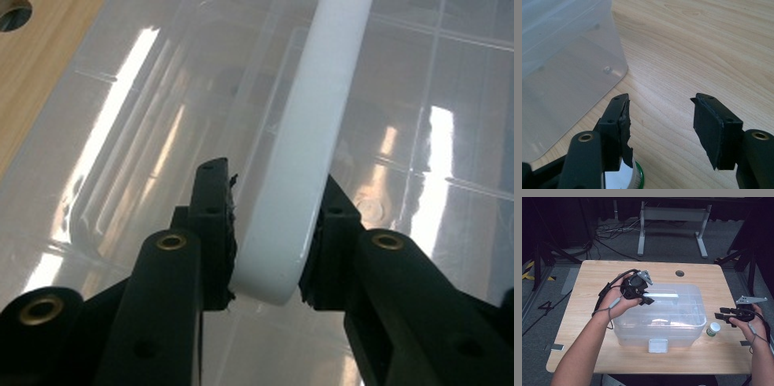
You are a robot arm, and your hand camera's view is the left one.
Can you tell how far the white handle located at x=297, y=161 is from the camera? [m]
0.093 meters
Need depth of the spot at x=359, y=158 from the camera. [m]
0.319 meters
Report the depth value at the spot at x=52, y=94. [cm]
32.4 centimeters
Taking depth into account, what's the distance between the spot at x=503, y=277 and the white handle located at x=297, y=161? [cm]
28.6 centimeters
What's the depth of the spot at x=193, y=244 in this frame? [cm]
7.5 centimeters
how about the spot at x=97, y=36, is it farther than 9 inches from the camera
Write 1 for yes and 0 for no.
1
